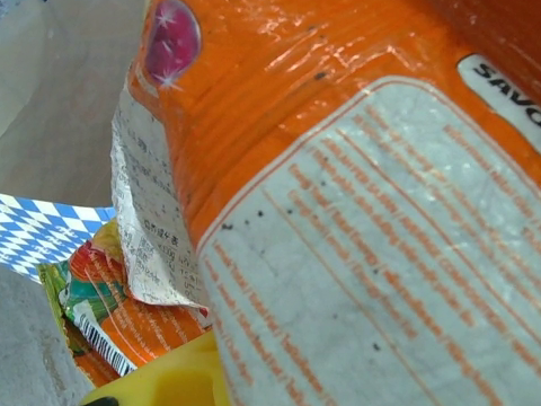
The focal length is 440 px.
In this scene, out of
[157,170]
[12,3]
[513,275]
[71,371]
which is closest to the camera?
[513,275]

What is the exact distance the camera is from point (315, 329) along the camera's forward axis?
0.050 m

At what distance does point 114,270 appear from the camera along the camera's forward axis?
0.399ft

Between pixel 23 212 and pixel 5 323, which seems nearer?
pixel 23 212

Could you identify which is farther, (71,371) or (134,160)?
(71,371)

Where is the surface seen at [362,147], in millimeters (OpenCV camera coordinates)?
(11, -7, 53)

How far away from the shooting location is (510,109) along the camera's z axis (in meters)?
0.053

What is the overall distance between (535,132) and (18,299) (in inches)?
22.20

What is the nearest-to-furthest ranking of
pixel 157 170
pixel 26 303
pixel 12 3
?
pixel 157 170, pixel 26 303, pixel 12 3

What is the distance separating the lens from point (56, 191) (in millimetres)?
421

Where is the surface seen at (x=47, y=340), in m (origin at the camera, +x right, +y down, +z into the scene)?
(-0.236, 0.145, 0.479)

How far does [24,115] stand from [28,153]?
0.115ft

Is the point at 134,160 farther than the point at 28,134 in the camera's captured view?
No

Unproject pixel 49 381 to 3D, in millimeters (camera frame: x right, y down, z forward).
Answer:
(-225, 181, 459)

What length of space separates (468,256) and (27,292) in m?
0.555

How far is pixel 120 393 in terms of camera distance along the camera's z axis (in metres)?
0.068

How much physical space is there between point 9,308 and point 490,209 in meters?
0.563

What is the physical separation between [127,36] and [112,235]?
377 mm

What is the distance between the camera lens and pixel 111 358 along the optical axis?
0.117 meters

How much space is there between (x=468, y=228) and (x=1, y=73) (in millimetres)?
369

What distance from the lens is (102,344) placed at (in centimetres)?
11.7

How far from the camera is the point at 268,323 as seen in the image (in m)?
0.052

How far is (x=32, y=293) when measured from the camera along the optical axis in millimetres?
506
